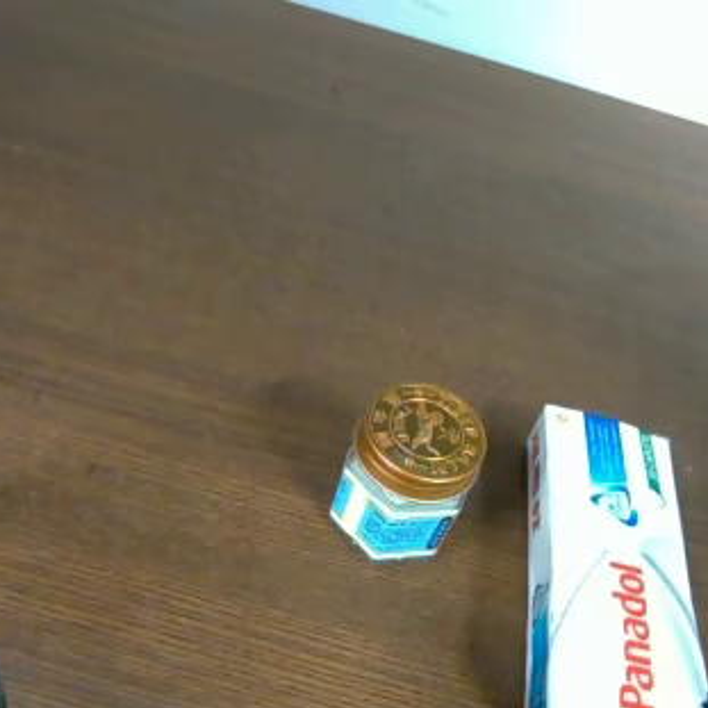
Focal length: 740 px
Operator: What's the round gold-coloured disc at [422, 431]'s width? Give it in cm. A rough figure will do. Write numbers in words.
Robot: Four centimetres
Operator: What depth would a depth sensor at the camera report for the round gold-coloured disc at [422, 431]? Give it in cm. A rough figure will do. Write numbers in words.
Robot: Twenty-two centimetres
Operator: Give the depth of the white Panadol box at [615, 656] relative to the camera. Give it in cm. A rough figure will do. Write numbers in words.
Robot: Twenty-two centimetres
